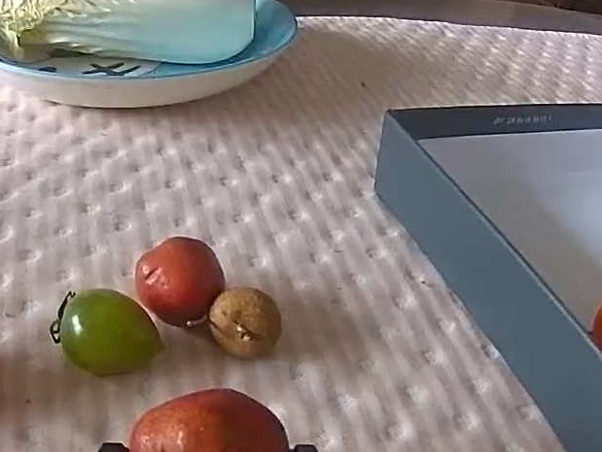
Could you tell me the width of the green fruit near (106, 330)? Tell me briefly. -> Somewhere near 3.3cm.
